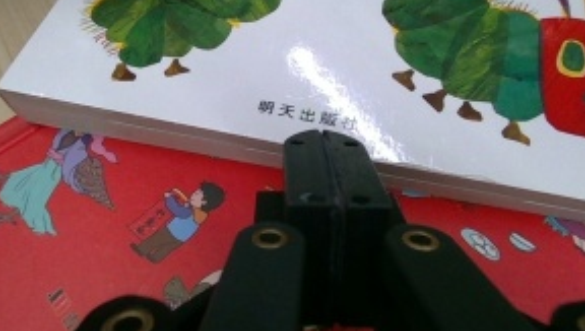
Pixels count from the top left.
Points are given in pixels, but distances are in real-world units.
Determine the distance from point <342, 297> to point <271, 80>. 6.4 centimetres.
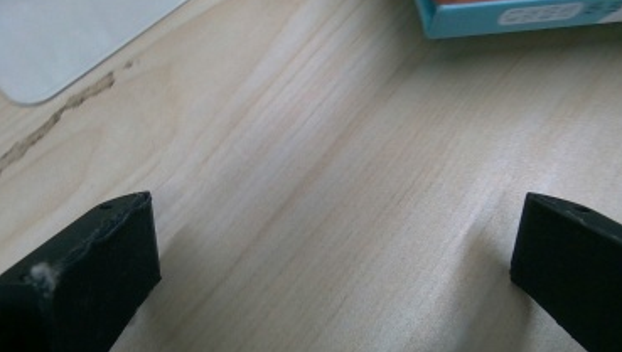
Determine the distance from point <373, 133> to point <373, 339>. 5.8 centimetres.
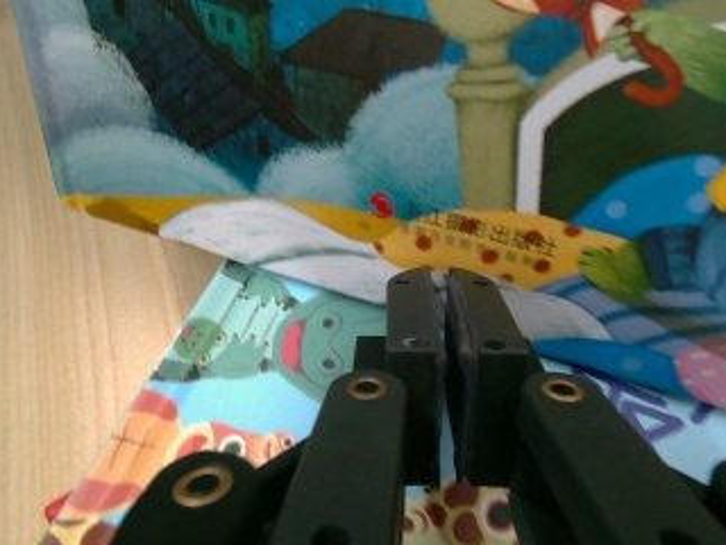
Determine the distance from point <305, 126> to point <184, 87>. 4.1 centimetres.
